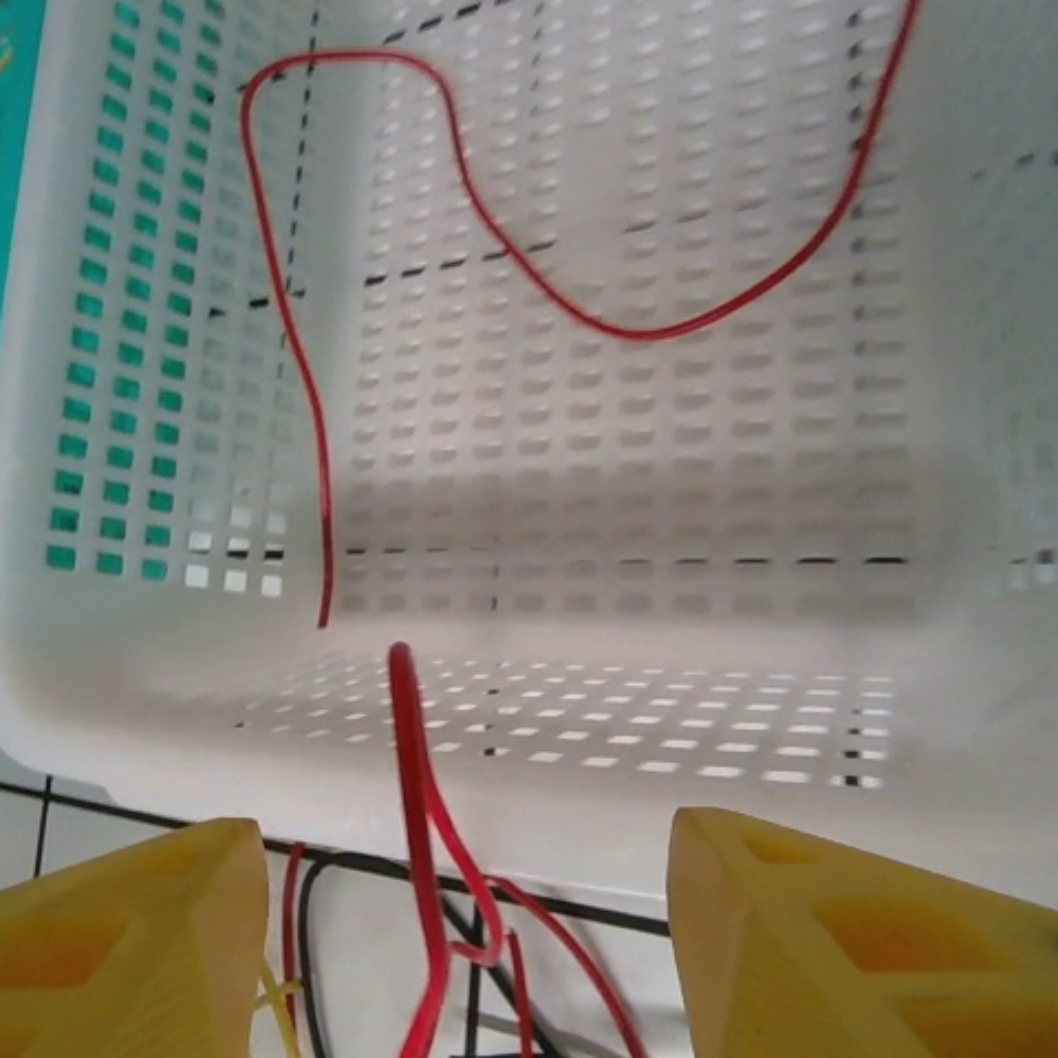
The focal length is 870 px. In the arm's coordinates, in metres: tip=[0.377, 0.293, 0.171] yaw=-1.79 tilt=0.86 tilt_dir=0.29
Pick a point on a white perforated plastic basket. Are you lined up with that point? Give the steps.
White perforated plastic basket: at (620, 441)
Where the gripper would land if it went straight down: (621, 827)
Gap right in the image ≈ -0.027 m
Gap up in the image ≈ 0.101 m
Image right, in the arm's axes = (cos(yaw), sin(yaw)) = (cos(-1.79), sin(-1.79)) = (-0.217, -0.976)
Image up, in the arm's axes = (-sin(yaw), cos(yaw)) = (0.976, -0.217)
Move = gap right × image right + gap up × image up = -0.027 × (-0.217, -0.976) + 0.101 × (0.976, -0.217) = (0.104, 0.004) m
New position = tip + move = (0.377, 0.293) + (0.104, 0.004) = (0.481, 0.297) m
Distance to move = √(0.104² + 0.004²) = 0.104 m
Lined up (within 0.02 m)? 0.104 ≥ 0.02, so no
